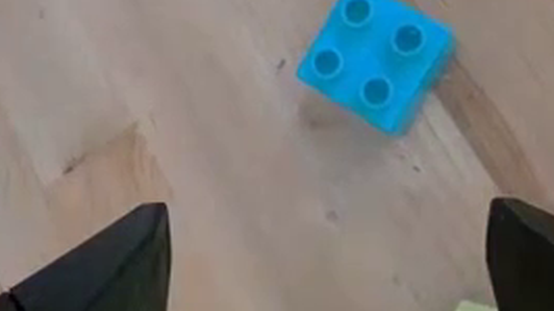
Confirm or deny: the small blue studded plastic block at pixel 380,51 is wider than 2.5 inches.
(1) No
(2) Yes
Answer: 1
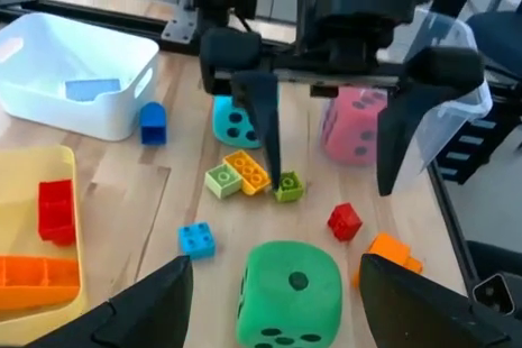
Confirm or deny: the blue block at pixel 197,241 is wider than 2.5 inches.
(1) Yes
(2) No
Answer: 2
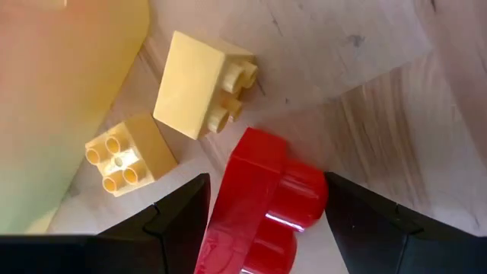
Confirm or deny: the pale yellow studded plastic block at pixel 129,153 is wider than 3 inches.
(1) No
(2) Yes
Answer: 1
